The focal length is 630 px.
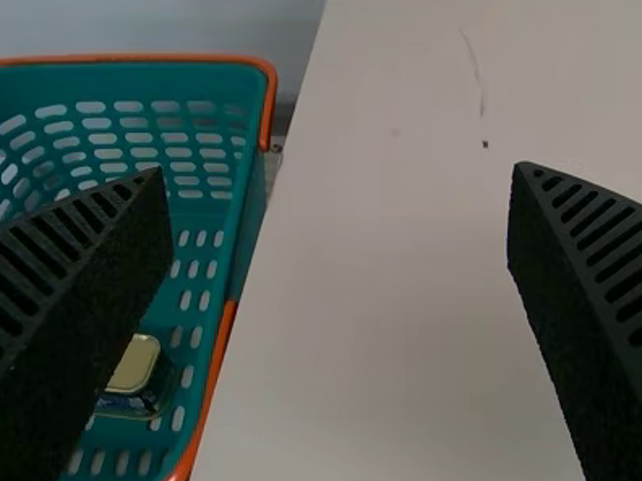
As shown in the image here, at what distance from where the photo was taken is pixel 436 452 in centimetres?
29.3

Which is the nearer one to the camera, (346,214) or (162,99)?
(346,214)

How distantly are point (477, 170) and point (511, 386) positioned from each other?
0.14m

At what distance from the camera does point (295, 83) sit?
732 mm

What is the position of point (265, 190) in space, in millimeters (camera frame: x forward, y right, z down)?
(456, -39, -37)

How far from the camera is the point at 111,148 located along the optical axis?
2.017 feet

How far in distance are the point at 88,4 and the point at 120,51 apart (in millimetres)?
63

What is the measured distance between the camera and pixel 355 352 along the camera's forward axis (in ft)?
1.06

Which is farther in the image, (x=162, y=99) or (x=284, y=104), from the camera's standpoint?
(x=284, y=104)

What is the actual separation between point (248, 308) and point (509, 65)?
256 mm

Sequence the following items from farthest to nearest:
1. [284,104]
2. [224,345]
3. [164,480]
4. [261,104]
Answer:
[284,104] → [261,104] → [224,345] → [164,480]

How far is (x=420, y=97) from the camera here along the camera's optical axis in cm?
42.5

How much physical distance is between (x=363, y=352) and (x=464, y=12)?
29.7 centimetres

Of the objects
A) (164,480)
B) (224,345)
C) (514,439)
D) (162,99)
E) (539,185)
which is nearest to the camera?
(539,185)

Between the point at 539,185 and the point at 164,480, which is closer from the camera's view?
the point at 539,185

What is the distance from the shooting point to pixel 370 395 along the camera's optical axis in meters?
0.31

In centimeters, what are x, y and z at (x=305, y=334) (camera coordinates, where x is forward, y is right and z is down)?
(33.2, -0.7, 4.7)

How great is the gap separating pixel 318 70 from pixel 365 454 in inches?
10.59

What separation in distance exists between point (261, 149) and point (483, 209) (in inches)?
6.58

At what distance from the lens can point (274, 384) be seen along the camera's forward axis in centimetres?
31.9

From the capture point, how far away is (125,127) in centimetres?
59.7

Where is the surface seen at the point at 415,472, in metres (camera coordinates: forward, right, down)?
(0.289, 0.043, 0.102)

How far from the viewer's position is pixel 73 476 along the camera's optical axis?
0.53 meters
